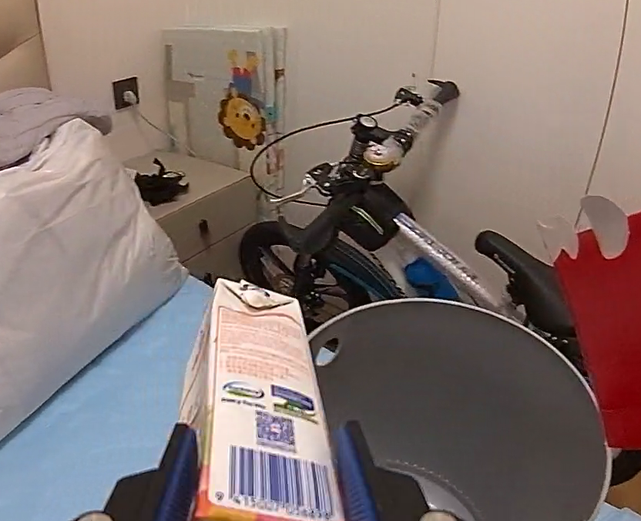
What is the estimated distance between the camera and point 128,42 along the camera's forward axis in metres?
1.198

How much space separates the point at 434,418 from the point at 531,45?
2.636ft

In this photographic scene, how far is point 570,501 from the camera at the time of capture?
0.881 ft

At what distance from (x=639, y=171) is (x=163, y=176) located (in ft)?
3.616

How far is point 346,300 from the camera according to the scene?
48.64 inches

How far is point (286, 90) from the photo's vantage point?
50.19 inches

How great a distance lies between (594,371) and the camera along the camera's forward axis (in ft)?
0.515

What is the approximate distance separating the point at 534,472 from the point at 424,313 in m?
0.169

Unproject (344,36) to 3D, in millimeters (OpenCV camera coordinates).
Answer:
(72, -561, 1091)

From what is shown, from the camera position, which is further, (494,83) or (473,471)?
(494,83)

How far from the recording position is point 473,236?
3.649 ft

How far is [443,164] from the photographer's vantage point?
107.1cm

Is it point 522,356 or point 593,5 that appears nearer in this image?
point 522,356

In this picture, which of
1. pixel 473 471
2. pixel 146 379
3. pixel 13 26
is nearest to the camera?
pixel 473 471

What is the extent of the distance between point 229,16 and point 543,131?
3.022ft

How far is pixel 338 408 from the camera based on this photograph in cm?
37.6

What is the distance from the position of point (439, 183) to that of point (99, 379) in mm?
852

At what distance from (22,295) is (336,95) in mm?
925

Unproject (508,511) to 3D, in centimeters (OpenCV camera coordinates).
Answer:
(18.4, 22.7, 37.5)

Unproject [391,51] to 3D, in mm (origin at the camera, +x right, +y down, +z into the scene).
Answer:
(176, -495, 1034)

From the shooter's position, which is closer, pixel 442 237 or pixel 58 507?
pixel 58 507

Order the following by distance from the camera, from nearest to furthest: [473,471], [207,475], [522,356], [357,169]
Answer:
[207,475]
[522,356]
[473,471]
[357,169]

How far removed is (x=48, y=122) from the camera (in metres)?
0.623
